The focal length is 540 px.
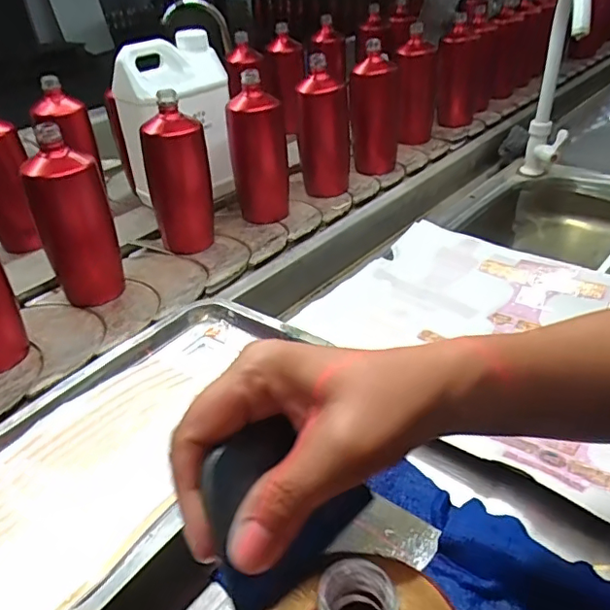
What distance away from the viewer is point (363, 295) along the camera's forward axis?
2.156 feet

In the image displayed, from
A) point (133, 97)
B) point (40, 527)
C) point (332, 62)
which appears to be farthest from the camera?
point (332, 62)

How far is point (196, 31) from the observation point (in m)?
0.80

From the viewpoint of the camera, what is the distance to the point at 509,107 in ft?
4.14

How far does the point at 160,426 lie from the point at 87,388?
0.09 m

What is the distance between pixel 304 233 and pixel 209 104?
0.24 metres

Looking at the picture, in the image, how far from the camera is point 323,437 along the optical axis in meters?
0.20

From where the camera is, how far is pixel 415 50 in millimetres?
1044

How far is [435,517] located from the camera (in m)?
0.40

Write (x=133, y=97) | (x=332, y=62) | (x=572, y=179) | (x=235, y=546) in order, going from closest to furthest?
(x=235, y=546) → (x=133, y=97) → (x=572, y=179) → (x=332, y=62)

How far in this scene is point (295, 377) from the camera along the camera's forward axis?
20.9 centimetres

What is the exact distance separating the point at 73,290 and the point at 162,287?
4.22 inches

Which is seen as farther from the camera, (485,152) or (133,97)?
(485,152)

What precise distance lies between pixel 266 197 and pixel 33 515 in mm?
569

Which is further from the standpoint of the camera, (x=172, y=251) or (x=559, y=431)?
(x=172, y=251)

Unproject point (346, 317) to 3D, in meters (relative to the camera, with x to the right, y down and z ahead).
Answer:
(0.047, 0.014, 0.618)

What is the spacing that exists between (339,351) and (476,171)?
0.96 metres

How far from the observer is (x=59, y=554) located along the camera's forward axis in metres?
0.35

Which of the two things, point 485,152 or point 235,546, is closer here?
point 235,546

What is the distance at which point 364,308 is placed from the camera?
24.97 inches

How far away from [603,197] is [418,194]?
0.33m

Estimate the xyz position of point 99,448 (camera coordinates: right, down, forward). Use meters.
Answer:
(-0.165, 0.115, 0.434)

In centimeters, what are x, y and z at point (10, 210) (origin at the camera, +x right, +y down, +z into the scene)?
(-42.5, -13.6, 77.9)
